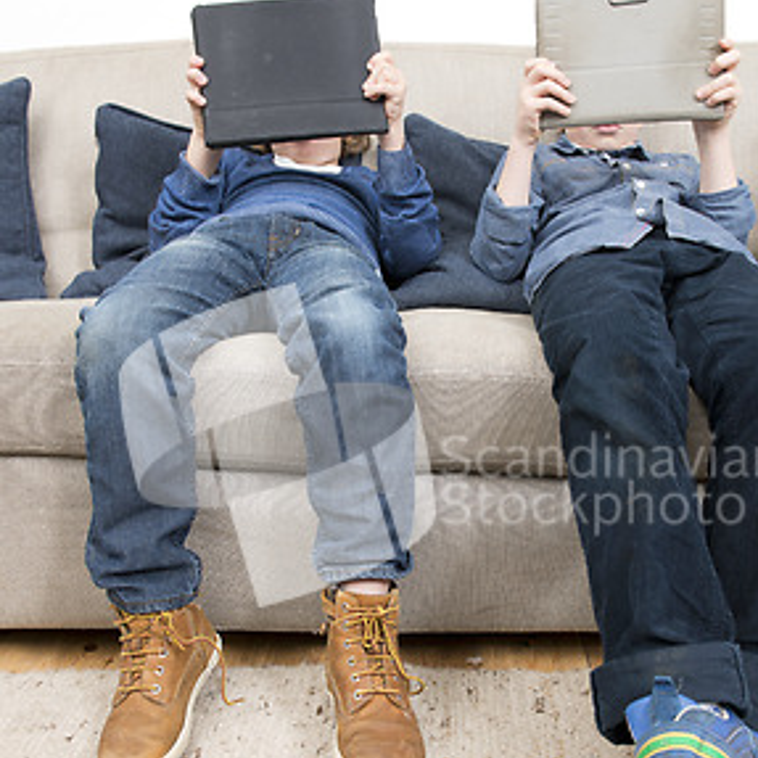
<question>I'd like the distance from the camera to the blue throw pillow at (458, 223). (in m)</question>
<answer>It's about 1.991m away.</answer>
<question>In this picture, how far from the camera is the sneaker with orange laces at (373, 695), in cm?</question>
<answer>About 135.8cm from the camera.</answer>
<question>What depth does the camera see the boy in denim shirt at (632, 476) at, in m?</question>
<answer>The boy in denim shirt at (632, 476) sits about 1.257m away.</answer>
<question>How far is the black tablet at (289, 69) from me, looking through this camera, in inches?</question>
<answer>It's about 63.8in away.</answer>
